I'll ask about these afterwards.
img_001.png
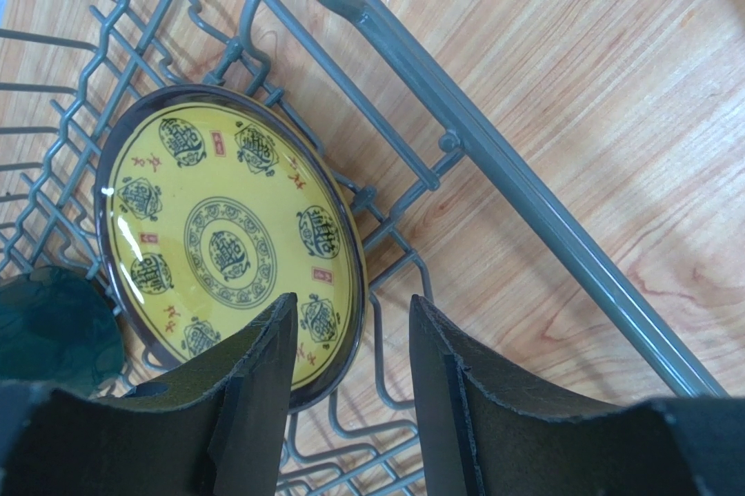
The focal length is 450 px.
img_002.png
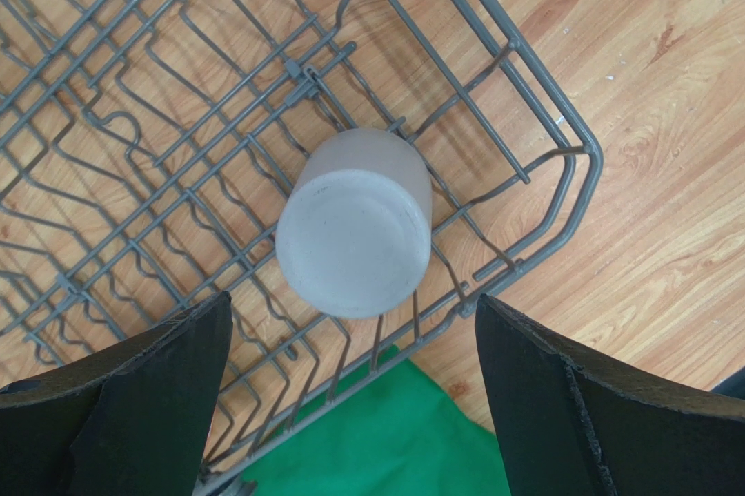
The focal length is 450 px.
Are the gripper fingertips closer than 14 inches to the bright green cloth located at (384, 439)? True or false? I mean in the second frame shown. True.
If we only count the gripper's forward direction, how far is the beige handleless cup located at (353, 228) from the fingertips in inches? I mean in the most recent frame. The beige handleless cup located at (353, 228) is 1.7 inches ahead.
